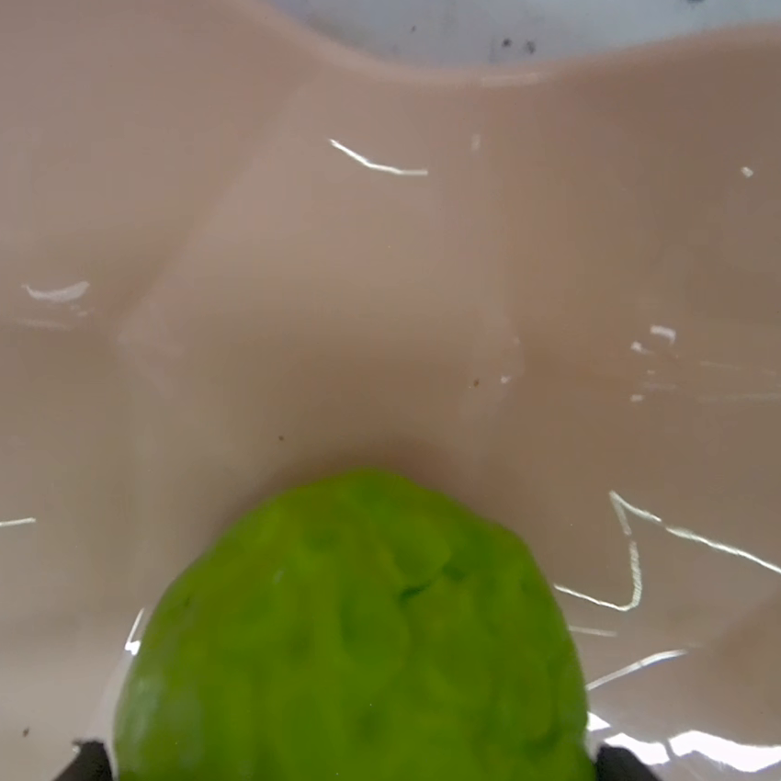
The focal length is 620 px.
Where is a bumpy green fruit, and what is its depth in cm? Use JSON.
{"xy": [353, 707], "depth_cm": 7.2}
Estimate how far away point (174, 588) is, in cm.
8.6
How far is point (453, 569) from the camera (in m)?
0.085
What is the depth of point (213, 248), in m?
0.092
